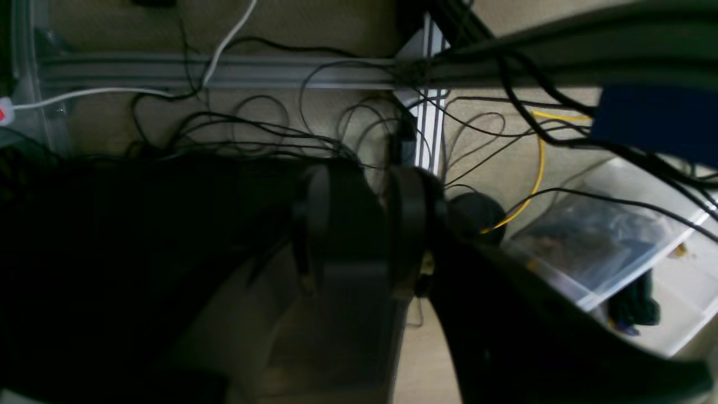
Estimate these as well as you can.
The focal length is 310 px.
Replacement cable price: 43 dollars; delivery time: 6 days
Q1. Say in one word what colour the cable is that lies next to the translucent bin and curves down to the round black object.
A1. Yellow

Q2. distance from camera to the aluminium rail at pixel (224, 72)? No need to be exact.
A2. Approx. 0.36 m.

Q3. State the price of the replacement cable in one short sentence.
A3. The replacement cable costs 43 dollars.

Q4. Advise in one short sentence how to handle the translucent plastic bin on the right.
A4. Hold it level by both sides so that its contents don't spill.

Q5. From this vantage point, how far off is the spot at (523, 147)? No need to be exact.
A5. Approx. 0.48 m.

Q6. What depth would a depth sensor at the camera report for the spot at (336, 27)? No need to be exact.
A6. Approx. 0.37 m.

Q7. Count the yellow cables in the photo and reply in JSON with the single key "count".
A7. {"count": 1}

